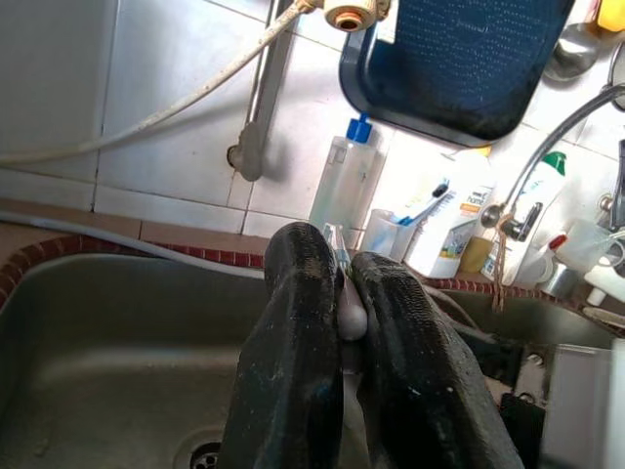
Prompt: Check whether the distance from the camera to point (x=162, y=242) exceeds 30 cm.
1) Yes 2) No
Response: 1)

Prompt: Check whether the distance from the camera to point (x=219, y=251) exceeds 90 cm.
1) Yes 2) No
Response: 2)

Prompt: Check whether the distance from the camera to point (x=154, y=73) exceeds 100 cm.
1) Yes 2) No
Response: 2)

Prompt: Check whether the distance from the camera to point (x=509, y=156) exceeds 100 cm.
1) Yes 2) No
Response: 2)

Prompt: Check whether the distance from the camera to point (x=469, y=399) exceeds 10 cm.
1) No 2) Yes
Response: 1)

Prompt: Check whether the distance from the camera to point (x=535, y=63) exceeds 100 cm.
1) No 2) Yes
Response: 1)

